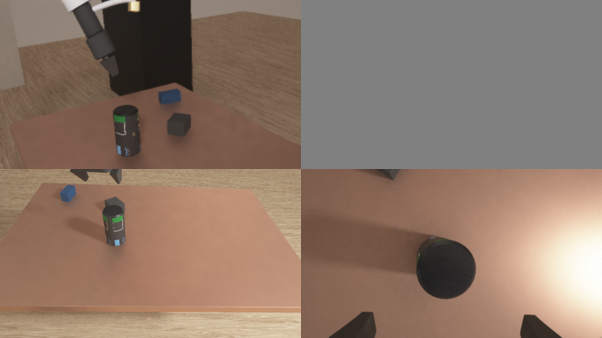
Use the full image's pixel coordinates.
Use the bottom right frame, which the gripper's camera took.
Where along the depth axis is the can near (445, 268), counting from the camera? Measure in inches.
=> 9.6 inches
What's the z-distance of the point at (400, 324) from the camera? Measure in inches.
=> 14.4 inches
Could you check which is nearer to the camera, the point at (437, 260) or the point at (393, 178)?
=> The point at (437, 260)
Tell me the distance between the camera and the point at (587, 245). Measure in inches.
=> 15.9 inches
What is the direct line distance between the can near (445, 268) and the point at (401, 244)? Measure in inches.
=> 5.3 inches
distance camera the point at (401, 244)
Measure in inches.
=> 13.9 inches
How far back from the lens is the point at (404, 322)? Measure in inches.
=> 14.5 inches
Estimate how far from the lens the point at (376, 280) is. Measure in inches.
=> 13.9 inches
